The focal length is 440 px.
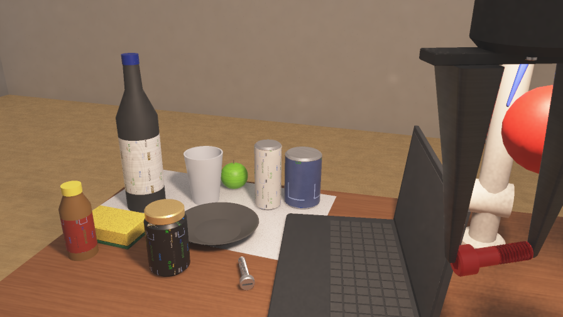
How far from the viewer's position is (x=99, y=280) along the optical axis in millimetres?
676

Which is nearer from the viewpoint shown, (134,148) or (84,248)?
(84,248)

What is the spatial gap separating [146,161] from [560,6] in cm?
74.8

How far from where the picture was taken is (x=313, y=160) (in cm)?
85.3

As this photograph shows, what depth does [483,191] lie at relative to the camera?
0.693 metres

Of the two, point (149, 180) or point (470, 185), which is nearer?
point (470, 185)

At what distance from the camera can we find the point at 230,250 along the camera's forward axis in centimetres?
75.4

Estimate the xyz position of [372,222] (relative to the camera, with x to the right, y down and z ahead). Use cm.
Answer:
(16.8, 11.9, 81.9)

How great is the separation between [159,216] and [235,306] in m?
0.168

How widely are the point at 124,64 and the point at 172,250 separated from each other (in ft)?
1.136

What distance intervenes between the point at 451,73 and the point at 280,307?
0.466 metres

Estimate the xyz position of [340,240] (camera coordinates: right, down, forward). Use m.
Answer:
(0.102, 0.141, 0.764)

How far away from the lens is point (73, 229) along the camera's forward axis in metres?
0.699

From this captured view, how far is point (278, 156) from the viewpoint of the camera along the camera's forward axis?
2.783ft

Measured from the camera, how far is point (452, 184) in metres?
0.248

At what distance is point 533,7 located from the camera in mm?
196

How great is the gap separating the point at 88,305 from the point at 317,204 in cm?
45.6

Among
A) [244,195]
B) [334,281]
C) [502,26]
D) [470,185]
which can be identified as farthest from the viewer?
[244,195]

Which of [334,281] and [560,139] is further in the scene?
[334,281]

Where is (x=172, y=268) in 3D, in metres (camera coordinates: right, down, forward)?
(-0.166, 0.167, 0.675)

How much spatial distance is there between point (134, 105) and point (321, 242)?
0.413 m

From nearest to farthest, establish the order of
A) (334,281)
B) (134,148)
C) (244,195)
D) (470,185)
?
(470,185) → (334,281) → (134,148) → (244,195)

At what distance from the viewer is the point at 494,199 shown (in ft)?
2.251
